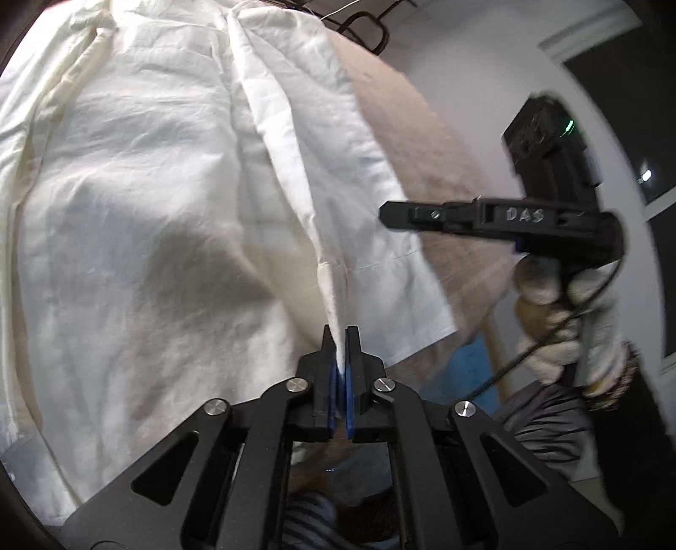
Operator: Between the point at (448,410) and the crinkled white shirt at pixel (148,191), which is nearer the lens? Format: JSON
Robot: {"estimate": "point at (448,410)"}
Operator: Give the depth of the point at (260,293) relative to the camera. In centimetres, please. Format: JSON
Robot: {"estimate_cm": 13}
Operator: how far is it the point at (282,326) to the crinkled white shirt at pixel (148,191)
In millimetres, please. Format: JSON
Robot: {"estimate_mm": 99}
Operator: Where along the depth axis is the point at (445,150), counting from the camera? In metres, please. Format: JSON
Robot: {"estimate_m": 0.49}
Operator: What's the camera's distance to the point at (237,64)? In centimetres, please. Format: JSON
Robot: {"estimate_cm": 16}
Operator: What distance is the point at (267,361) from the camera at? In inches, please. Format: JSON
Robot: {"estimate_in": 5}
